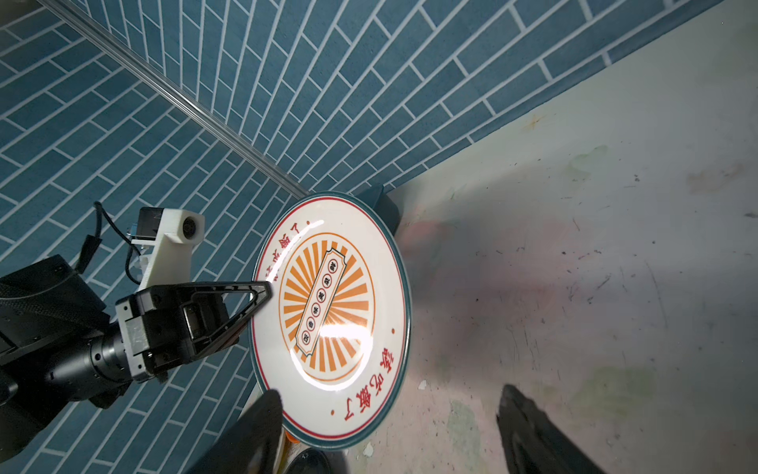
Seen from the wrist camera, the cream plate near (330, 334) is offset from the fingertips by 4.2 cm left.
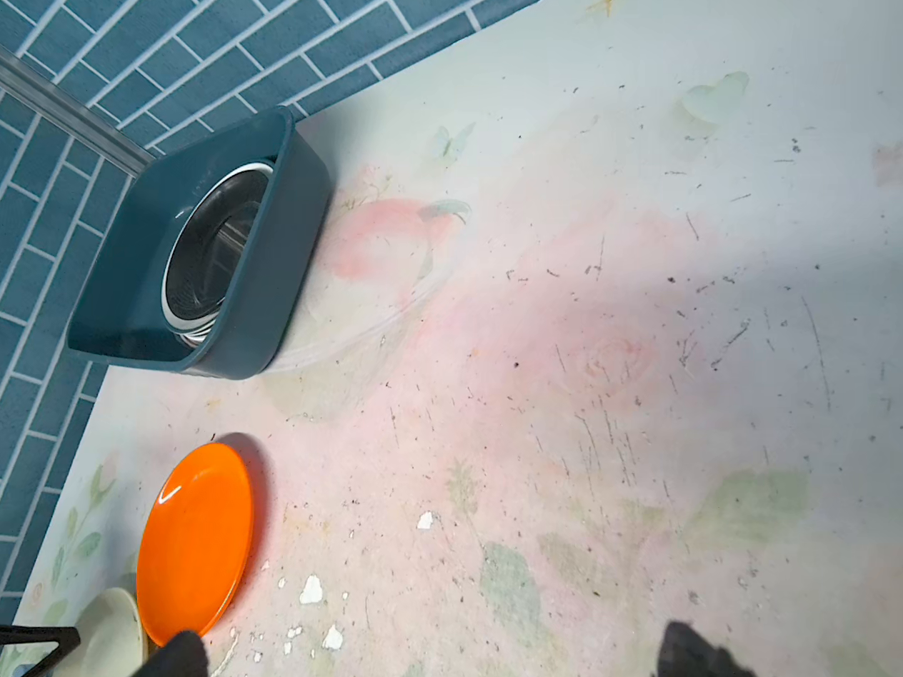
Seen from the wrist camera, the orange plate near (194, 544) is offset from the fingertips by 19.3 cm left.
